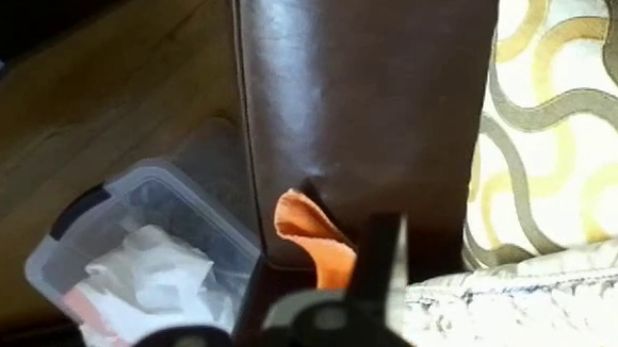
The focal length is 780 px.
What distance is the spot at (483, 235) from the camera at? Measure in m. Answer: The camera is 0.729 metres from the spot at (483, 235).
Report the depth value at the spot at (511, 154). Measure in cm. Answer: It's roughly 66.5 centimetres from the lens.
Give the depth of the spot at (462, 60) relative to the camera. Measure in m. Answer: I'd estimate 0.746 metres.
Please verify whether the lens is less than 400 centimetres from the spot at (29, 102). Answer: Yep.
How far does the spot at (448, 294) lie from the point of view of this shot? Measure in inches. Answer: 24.8 inches, roughly.
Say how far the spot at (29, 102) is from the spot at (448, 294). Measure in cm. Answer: Approximately 108.2 centimetres.
